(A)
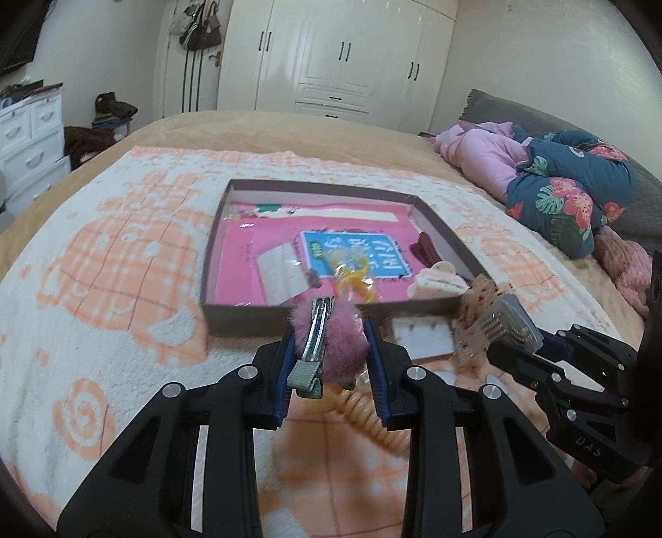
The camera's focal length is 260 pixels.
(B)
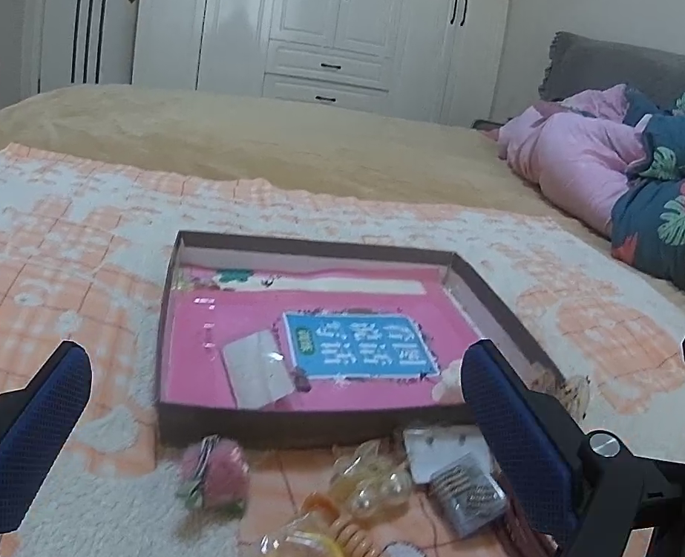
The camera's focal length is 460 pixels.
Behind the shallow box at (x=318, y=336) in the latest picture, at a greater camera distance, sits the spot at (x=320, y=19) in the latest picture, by 1993 millimetres.
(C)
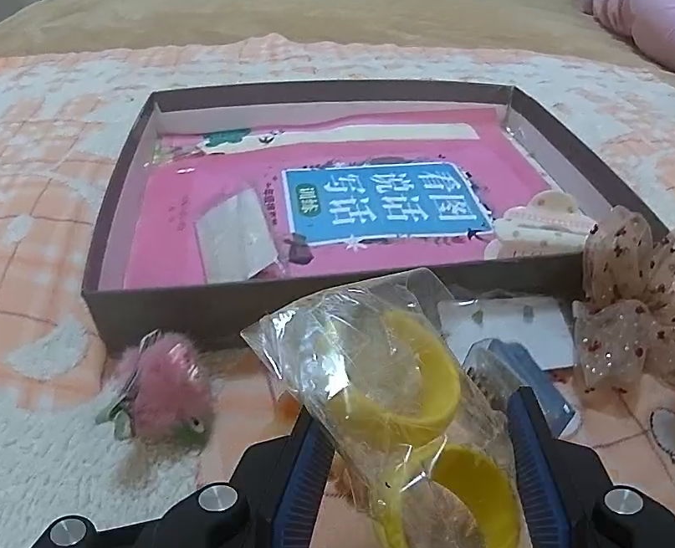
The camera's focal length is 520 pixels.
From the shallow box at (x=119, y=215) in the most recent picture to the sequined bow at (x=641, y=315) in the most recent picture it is 265 millimetres.
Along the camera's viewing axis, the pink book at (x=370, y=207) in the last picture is 305 millimetres out.
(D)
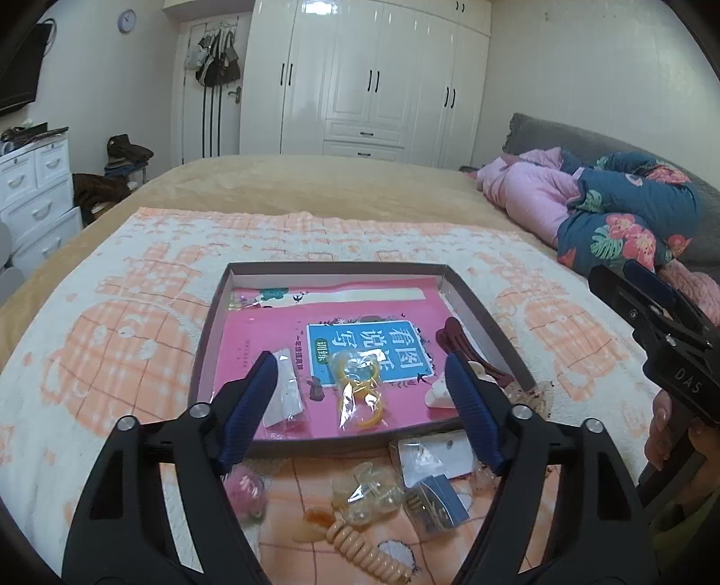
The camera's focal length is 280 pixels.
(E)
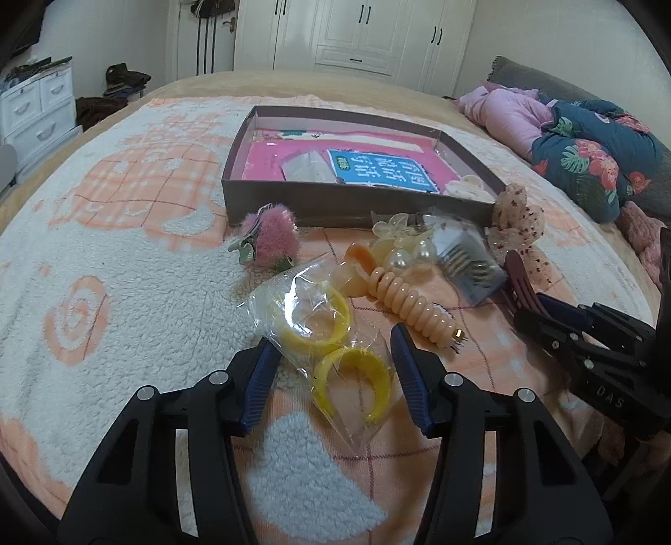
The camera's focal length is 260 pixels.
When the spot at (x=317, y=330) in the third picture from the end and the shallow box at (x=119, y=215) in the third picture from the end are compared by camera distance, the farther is the shallow box at (x=119, y=215) in the third picture from the end.
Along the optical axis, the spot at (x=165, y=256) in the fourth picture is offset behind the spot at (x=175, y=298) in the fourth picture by 76 millimetres.
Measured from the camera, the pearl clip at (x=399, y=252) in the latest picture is 155 millimetres away.
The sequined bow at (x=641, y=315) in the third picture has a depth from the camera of 198 millimetres.
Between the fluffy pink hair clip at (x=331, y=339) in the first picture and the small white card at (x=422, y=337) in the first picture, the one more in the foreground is the fluffy pink hair clip.
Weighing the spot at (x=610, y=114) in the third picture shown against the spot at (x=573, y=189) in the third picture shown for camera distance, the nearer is the spot at (x=573, y=189) in the third picture shown.
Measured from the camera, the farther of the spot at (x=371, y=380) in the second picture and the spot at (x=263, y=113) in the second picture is the spot at (x=263, y=113) in the second picture.
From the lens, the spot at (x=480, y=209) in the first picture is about 552 millimetres away.
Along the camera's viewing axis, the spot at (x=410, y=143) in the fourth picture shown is 2404 millimetres out.
